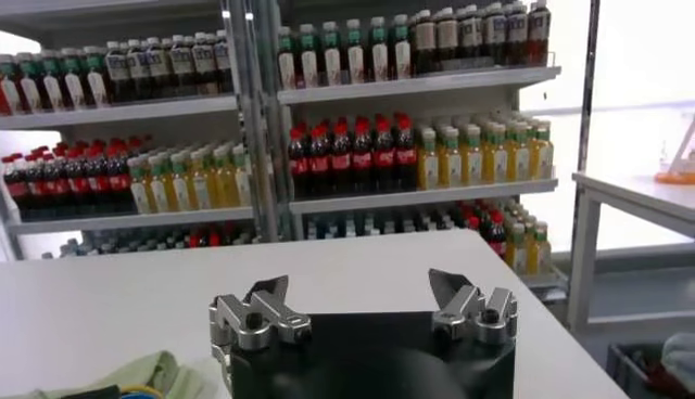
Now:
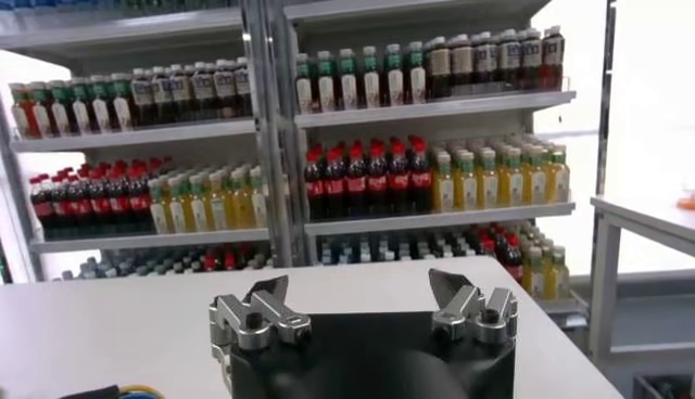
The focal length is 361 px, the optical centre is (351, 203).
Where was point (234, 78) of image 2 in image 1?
[213, 52]
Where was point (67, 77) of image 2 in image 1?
[37, 50]
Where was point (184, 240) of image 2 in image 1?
[167, 219]
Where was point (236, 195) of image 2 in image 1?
[219, 174]
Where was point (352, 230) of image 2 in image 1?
[337, 208]
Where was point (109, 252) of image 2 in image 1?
[90, 233]
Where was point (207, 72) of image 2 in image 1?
[186, 45]
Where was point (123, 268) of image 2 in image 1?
[105, 249]
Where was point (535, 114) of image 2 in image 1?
[521, 90]
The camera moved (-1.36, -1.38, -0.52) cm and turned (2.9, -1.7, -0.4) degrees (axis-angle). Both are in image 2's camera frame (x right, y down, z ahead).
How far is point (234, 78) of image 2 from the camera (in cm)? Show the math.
Match in image 1: (213, 52)
Lens distortion: small
Corrected for the turn = (213, 52) rotated by (-2.9, 1.7, 0.4) degrees = (229, 74)
Parallax in x = 229 - 234 = -5 px, too small to triangulate
Depth by eye ~ 117.6 cm
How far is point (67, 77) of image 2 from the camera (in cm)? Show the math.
Match in image 1: (37, 50)
Lens distortion: small
Corrected for the turn = (37, 50) rotated by (-2.9, 1.7, 0.4) degrees = (62, 72)
Parallax in x = 62 - 67 = -5 px, too small to triangulate
Depth by eye ~ 164.2 cm
